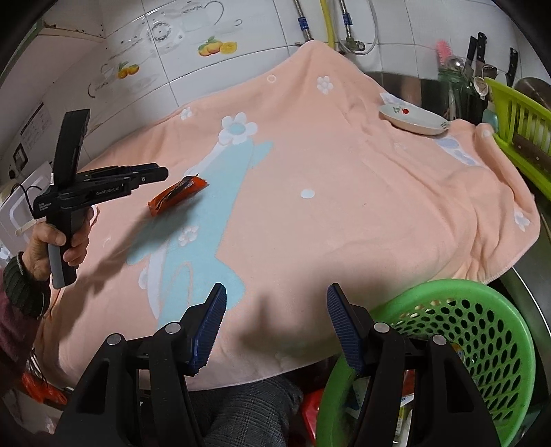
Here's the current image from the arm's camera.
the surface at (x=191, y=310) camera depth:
9 centimetres
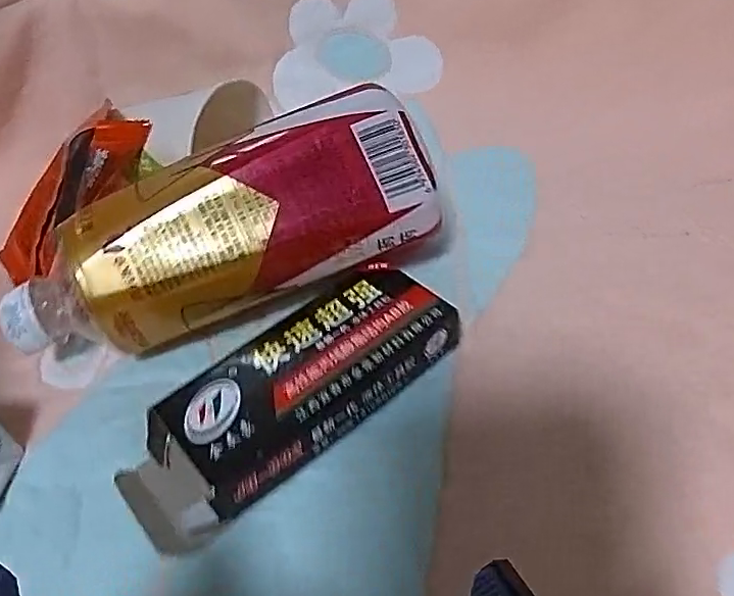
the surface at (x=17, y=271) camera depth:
31 centimetres
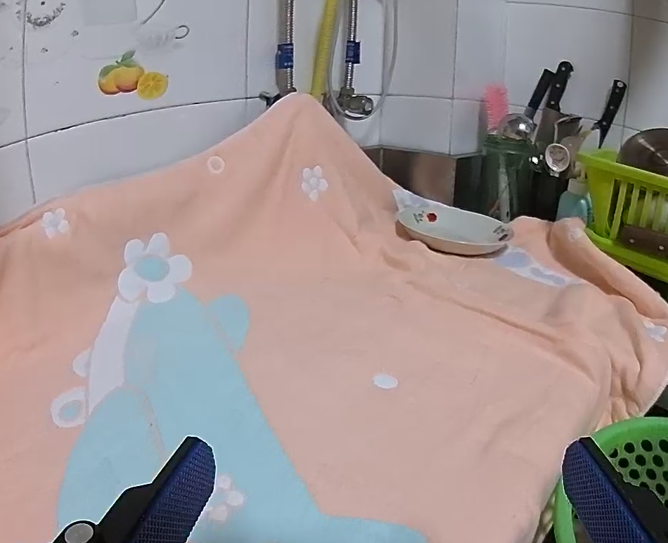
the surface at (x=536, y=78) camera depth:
80 centimetres
